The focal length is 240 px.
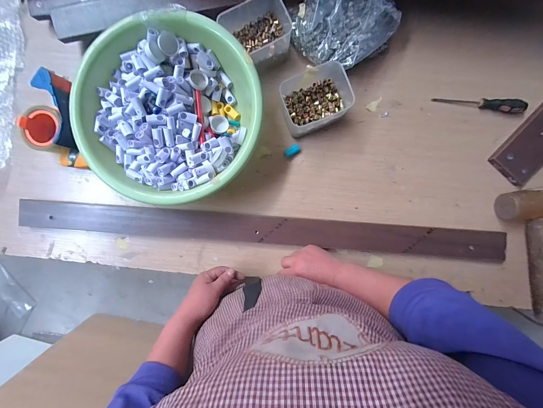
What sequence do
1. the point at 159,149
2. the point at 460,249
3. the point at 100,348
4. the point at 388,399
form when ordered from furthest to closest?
the point at 100,348, the point at 460,249, the point at 159,149, the point at 388,399

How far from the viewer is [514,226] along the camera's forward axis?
50.4 centimetres

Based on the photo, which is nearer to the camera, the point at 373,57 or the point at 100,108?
the point at 100,108

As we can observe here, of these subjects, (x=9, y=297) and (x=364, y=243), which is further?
(x=9, y=297)

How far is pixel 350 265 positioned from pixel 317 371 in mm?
293

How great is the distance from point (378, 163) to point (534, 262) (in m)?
0.381

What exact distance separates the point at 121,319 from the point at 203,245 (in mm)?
1144

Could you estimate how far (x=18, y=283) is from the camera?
1.315 m

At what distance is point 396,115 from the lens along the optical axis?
20.68 inches

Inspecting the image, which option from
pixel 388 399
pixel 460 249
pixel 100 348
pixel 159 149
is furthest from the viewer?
pixel 100 348

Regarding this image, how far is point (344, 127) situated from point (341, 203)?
17.0 centimetres

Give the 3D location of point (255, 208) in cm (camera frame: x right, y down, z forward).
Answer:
(-3.5, 1.0, 53.3)

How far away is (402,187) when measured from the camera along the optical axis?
524 mm

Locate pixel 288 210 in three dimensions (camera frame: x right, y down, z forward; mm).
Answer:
(38, 15, 538)

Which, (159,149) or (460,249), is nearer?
(159,149)

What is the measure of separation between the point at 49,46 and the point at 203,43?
39.1 centimetres

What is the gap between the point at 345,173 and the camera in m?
0.529

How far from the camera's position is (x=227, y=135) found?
1.511 ft

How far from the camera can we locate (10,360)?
1167 millimetres

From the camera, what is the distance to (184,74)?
1.566 ft

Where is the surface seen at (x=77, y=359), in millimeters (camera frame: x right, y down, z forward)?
(-889, 713, 1098)

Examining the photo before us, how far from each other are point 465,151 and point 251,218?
0.492 meters

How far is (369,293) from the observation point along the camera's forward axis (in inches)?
15.43
